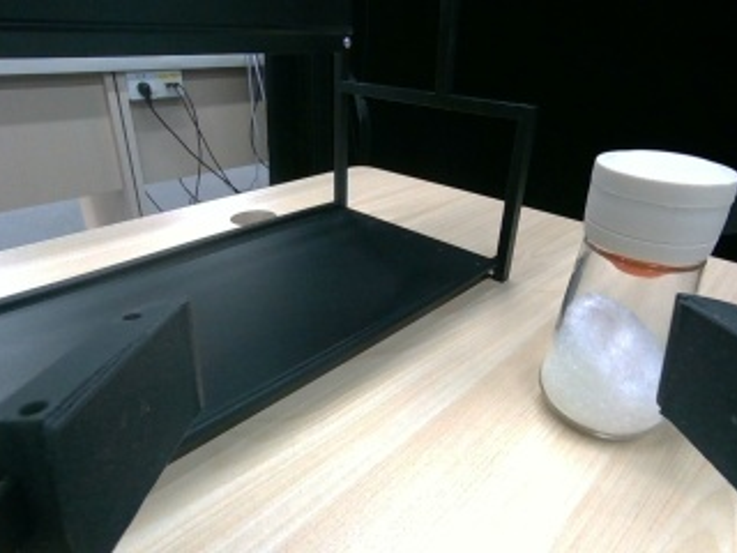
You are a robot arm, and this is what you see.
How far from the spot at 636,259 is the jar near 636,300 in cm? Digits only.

2.3

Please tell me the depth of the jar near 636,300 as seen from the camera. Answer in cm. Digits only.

22.6

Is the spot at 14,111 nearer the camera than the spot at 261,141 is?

yes

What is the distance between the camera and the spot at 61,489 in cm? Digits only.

5.9

